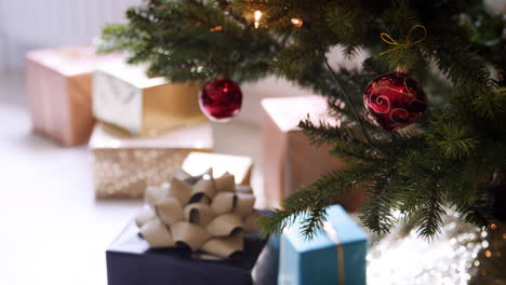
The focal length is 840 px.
Q1. Estimate the real-world distance between pixel <200, 71> and the red glitter bauble located at <395, 100>.
a) 28 cm
b) 118 cm
c) 58 cm
d) 243 cm
A1. a

Q2. Estimate the distance between the camera and the red glitter bauble located at <395, 100>.
a) 145 cm
b) 86 cm
A2. b

Q3. If I'm looking through this camera, how far away is pixel <227, 189>?
a) 71 cm
b) 176 cm
c) 111 cm
A3. c

Q4. Which has the larger depth value, pixel <208, 204> or pixel <29, 240>?
a) pixel <29, 240>
b) pixel <208, 204>
A4. a

Q5. How far away does pixel <200, 71> sit from the point where this was shot?
a) 187 cm
b) 104 cm
A5. b

Q6. How far do you reckon pixel <227, 189> is from pixel <29, 240>?
a) 36 cm
b) 72 cm
A6. a

